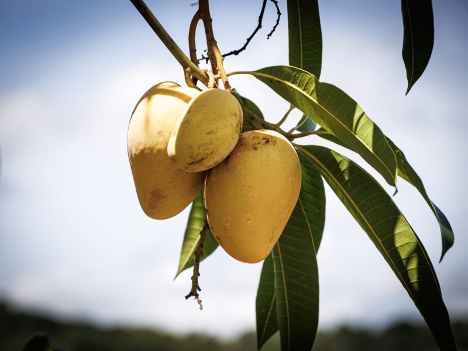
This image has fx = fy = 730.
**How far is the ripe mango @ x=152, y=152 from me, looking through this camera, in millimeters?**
584 mm

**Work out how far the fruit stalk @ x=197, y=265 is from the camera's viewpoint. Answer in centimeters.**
59.9 cm

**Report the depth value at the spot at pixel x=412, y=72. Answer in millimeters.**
664 mm

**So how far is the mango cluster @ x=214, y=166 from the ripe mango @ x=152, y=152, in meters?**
0.053 m

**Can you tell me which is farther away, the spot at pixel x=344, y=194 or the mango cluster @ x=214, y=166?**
The spot at pixel x=344, y=194

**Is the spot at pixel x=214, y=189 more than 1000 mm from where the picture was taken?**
No

